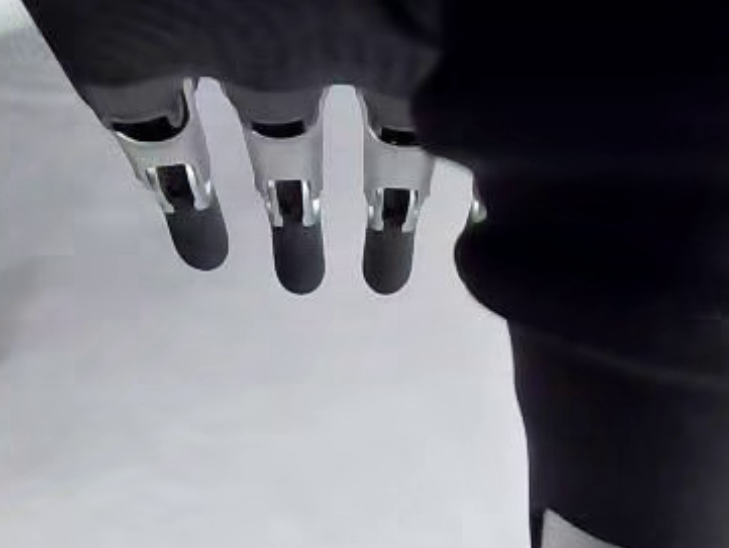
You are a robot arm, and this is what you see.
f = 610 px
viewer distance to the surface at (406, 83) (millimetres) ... 78
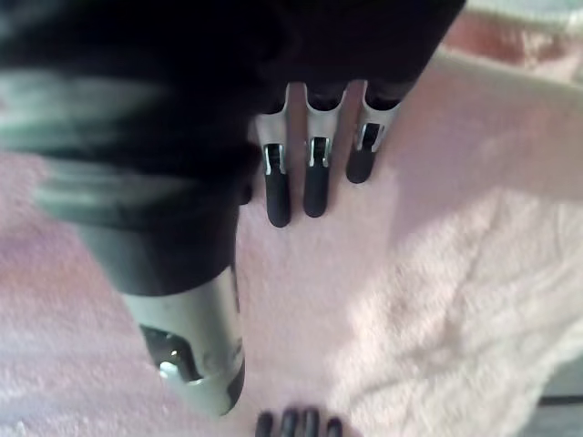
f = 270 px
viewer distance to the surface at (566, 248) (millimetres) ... 176
